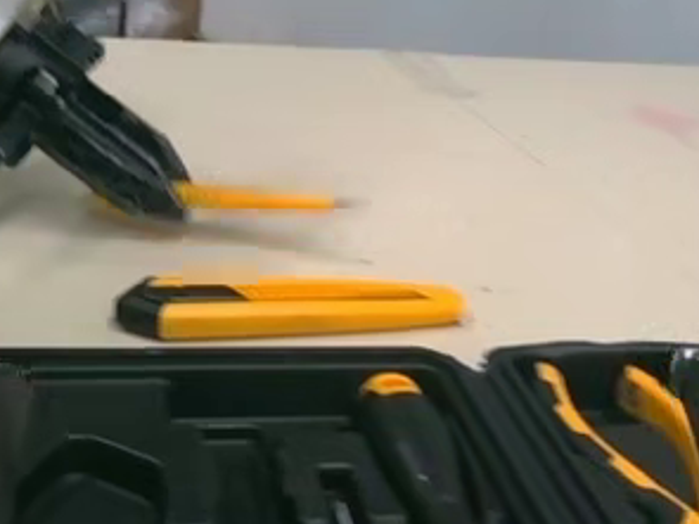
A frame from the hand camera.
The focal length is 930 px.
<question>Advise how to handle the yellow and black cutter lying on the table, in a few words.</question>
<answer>Grip the body, avoiding the blade end.</answer>
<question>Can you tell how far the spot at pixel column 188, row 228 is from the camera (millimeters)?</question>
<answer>440 millimetres</answer>
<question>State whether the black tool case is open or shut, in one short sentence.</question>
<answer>The black tool case is open.</answer>
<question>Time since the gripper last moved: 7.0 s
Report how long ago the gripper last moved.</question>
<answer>7.0 s ago</answer>
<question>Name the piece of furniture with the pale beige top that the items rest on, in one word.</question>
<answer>Table</answer>
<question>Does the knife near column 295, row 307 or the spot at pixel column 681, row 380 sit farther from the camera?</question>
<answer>the knife near column 295, row 307</answer>
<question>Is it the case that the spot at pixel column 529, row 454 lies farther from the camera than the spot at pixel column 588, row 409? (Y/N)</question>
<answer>N</answer>
